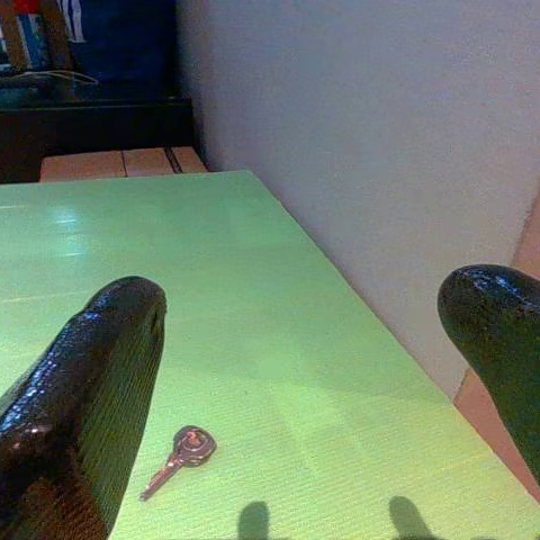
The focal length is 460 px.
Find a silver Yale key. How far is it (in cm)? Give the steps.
Pixel: (195, 444)
Edges: (140, 498), (206, 432)
Apparent size = √((206 - 140)² + (498 - 432)²) = 93 px
Actual size ≈ 5.0 cm
Distance = focal length × actual size / apparent size = 460 × 5.0 / 93 = 24.7 cm
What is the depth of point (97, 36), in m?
1.062
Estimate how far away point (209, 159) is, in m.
0.911
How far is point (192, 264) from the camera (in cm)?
42.7
